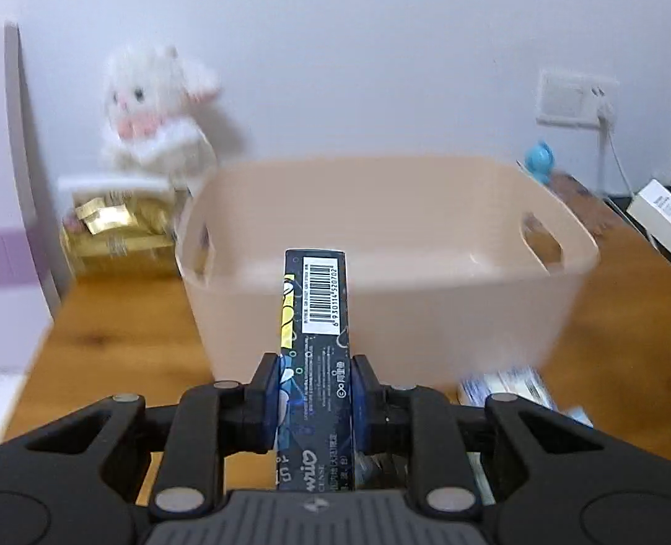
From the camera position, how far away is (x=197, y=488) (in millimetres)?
64

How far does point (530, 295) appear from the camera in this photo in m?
0.282

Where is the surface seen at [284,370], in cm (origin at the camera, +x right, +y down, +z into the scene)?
(-1.5, 2.9, 13.3)

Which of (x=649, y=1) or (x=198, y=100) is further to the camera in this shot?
(x=649, y=1)

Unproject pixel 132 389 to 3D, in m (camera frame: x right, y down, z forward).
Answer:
(-0.163, 0.097, 0.341)

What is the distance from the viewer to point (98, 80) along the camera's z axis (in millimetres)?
551

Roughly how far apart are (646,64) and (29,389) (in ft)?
3.332

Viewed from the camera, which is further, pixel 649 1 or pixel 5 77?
pixel 649 1

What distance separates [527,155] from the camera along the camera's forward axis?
0.716 meters

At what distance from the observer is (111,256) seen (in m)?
0.446

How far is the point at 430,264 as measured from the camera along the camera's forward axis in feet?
1.588

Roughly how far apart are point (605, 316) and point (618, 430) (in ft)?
0.487

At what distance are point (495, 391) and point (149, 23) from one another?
0.595m

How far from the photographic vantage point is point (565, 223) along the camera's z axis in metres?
0.341

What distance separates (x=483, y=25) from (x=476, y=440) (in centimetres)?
66.2

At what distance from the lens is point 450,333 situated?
293 mm

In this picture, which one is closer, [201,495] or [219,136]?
[201,495]

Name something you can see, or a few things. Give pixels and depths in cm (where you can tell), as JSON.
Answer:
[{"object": "gold gift box", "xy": [118, 234], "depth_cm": 44.8}, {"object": "barcode", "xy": [321, 296], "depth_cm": 14.9}, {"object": "desk", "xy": [118, 321], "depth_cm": 41.0}, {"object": "white plush toy", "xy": [158, 110], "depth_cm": 49.3}, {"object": "beige plastic basket", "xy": [396, 283]}]
